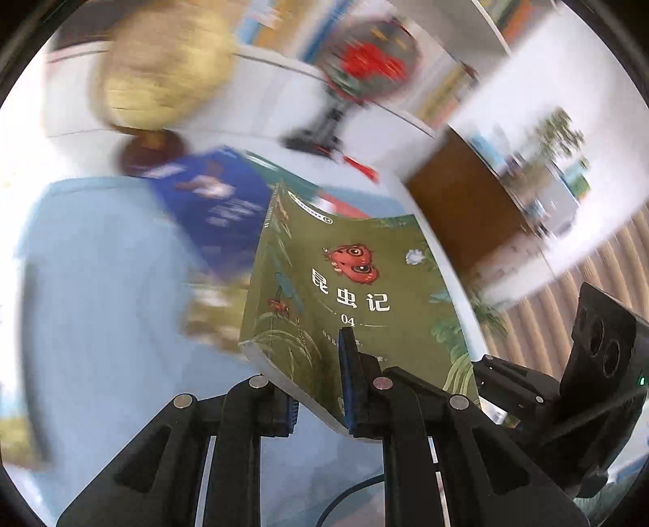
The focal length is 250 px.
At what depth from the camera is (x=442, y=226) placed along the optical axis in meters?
0.67

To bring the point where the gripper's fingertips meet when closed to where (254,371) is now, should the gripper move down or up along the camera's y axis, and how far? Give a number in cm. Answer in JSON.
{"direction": "down", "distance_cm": 6.9}

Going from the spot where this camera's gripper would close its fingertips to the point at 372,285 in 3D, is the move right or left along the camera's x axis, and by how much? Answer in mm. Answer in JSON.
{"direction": "right", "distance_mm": 39}

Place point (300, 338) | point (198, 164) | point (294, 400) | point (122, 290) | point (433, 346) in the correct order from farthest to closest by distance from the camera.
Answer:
1. point (198, 164)
2. point (122, 290)
3. point (433, 346)
4. point (300, 338)
5. point (294, 400)

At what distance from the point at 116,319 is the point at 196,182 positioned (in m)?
0.21

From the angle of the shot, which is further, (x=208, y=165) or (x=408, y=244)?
(x=208, y=165)

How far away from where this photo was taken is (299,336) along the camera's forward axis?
0.363 feet

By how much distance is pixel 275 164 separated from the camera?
0.45m

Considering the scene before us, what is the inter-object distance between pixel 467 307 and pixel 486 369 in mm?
450

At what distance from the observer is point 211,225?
28.4 centimetres

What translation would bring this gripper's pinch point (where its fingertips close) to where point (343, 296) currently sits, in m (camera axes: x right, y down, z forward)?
(0.016, -0.016, 0.043)

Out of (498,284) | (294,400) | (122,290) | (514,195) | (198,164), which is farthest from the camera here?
(498,284)

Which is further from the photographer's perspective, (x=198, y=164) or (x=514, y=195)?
(x=514, y=195)

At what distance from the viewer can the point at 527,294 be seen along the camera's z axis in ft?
4.41

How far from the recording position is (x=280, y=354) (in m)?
0.09

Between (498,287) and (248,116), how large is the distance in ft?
6.27

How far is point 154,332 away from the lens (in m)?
0.20

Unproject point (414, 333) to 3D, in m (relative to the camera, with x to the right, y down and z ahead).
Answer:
(0.067, 0.045, 0.167)

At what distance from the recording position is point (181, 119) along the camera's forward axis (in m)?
0.23

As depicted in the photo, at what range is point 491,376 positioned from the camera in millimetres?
136

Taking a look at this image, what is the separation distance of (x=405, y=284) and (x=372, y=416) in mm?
141

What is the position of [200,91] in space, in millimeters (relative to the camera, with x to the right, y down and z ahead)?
(-138, -203, 205)

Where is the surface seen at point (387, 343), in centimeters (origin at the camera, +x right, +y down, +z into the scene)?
(4.4, 4.9, 15.7)

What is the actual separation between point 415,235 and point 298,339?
0.600 ft

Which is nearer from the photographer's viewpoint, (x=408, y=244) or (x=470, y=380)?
(x=470, y=380)

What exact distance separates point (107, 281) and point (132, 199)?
0.400 ft

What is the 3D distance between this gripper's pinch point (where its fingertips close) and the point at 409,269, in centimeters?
11.5
